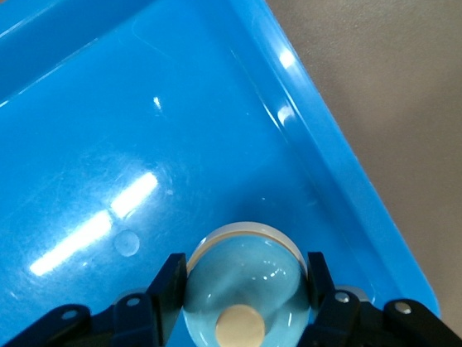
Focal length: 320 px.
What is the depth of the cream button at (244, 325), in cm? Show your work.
Physical span ≈ 1.8 cm
Opposite edges: (216, 325), (264, 325)
Apparent span = 264 - 216 = 48 px
Distance = focal length · physical span / apparent span = 320 · 1.8 / 48 = 12.0 cm
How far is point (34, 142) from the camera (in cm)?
18.5
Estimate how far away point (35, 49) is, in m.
0.164
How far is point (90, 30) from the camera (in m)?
0.171
